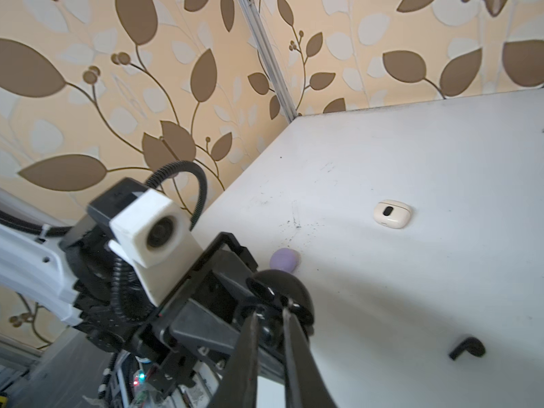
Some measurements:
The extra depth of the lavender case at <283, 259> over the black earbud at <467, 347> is 16.8 cm.
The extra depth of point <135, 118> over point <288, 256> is 18.9 cm.
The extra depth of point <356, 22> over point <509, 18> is 16.1 cm.
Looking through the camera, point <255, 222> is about 54.5 cm away.
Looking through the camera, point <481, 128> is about 43.5 cm away.
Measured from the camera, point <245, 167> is 85.8 cm away.
